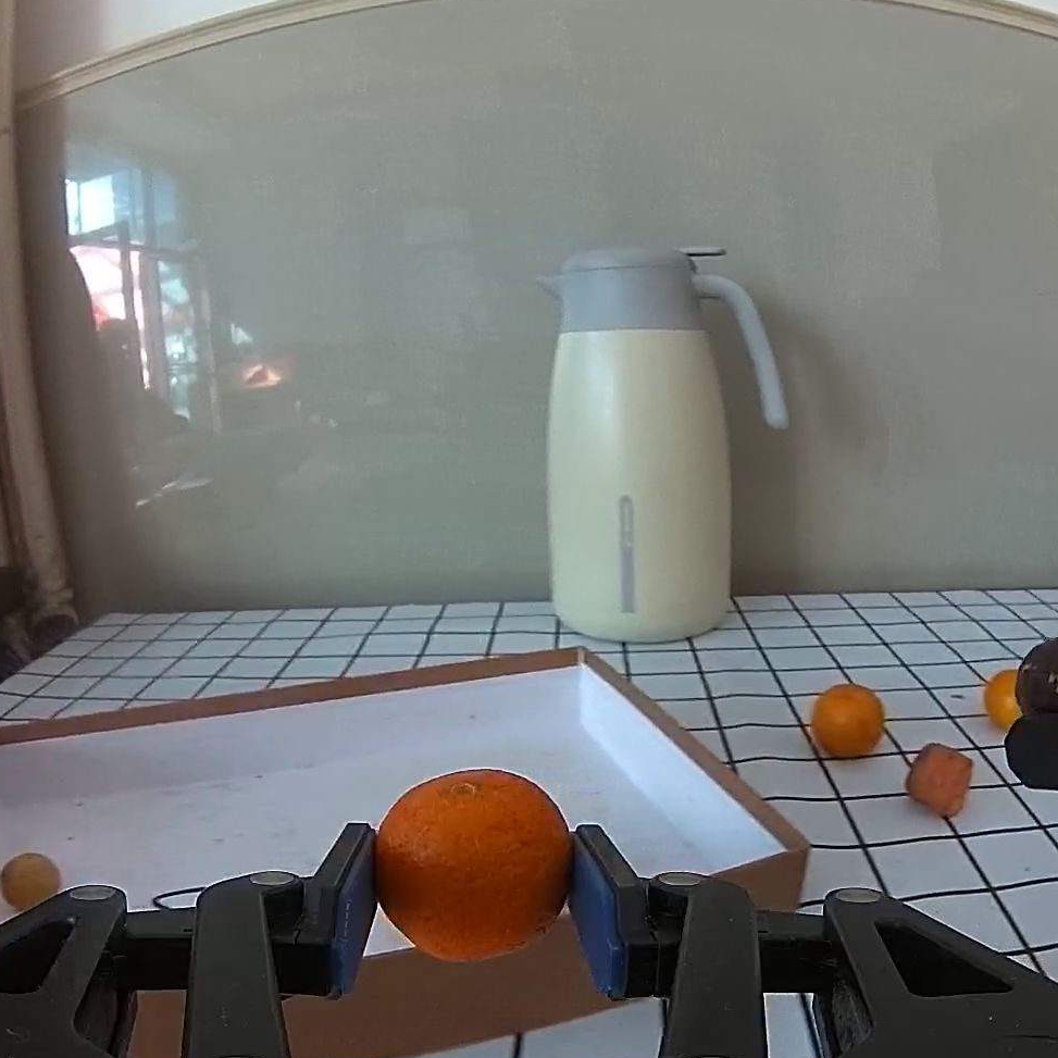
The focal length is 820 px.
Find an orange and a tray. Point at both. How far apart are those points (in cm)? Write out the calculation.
Orange: at (473, 862), depth ≈ 12.9 cm
Tray: at (694, 768), depth ≈ 32.1 cm
Offset across the image ≈ 9.0 cm
Depth offset = 32.1 - 12.9 = 19.2 cm
Total distance = sqrt(offset across the image^2 + depth offset^2) = sqrt(9.0^2 + 19.2^2) = 21.2 cm
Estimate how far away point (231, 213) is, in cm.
63.1
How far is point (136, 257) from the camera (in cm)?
65.1
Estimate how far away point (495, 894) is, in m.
0.13
